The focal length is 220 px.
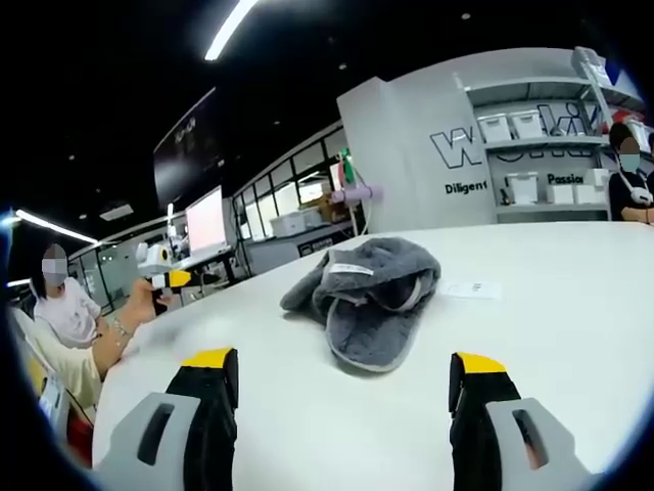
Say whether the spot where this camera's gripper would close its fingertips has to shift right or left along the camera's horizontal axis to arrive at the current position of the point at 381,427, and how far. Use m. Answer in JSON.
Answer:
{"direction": "right", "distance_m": 0.021}

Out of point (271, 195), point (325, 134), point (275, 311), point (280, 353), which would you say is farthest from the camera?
point (271, 195)

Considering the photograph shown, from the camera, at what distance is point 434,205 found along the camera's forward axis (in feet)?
7.897

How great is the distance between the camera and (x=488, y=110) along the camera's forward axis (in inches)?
60.07

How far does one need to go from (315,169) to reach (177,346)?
4.435 metres

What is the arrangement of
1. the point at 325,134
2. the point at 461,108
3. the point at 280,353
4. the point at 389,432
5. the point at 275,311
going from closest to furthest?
the point at 389,432 → the point at 280,353 → the point at 275,311 → the point at 461,108 → the point at 325,134

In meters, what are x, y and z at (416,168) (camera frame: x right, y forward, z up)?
(0.945, 2.394, 1.076)

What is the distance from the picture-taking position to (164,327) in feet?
1.327

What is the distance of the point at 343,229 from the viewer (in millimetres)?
2801

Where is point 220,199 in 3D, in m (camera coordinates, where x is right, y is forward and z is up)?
(-0.466, 0.735, 0.218)

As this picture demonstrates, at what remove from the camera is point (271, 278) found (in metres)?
0.686

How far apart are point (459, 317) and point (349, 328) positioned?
0.475 feet

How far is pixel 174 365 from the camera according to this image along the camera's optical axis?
241mm

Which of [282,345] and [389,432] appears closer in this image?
[389,432]

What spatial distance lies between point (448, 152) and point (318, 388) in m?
2.654

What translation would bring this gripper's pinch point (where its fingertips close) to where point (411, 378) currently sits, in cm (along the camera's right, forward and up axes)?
(5.6, 4.4, -6.0)

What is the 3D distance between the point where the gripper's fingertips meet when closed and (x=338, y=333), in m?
0.135

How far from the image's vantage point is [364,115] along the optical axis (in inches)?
96.77

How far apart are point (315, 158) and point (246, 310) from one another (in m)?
4.317

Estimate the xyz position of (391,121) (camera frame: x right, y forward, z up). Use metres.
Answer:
(0.657, 2.286, 1.689)

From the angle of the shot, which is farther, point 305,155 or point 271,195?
point 271,195

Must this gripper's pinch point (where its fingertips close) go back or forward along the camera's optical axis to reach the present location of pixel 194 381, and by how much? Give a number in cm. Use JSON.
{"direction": "back", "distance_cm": 5.9}

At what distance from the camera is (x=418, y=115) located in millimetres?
2123

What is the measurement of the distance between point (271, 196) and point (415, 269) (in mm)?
5989

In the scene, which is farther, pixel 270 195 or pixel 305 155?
pixel 270 195

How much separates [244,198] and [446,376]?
760.7 cm

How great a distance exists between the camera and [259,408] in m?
0.164
